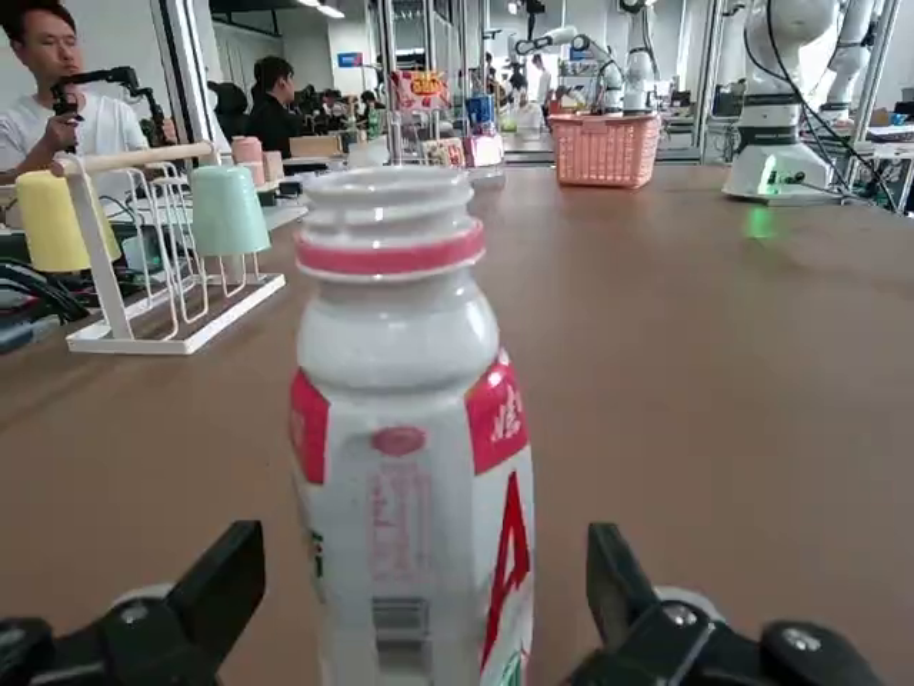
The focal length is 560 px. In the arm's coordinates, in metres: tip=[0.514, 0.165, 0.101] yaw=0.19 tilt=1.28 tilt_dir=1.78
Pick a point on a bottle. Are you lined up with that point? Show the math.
Bottle: at (412, 430)
Where the gripper would land, going straight down: (430, 530)
Error right in the picture ≈ 0.003 m
Error up in the picture ≈ -0.029 m, ignoring height (the point only appears above the landing spot because of the viewpoint)
Picture right, in the arm's axes = (cos(yaw), sin(yaw)) = (cos(0.19), sin(0.19)) = (0.982, 0.189)
Picture up, in the arm's axes = (-sin(yaw), cos(yaw)) = (-0.189, 0.982)
Move = error right × picture right + error up × picture up = 0.003 × (0.982, 0.189) + (-0.029) × (-0.189, 0.982) = (0.008, -0.028) m
Target = tip + move = (0.514, 0.165) + (0.008, -0.028) = (0.522, 0.137) m
Length of the move = √(0.008² + (-0.028)²) = 0.029 m
Lined up (within 0.02 m)? 0.029 ≥ 0.02, so no
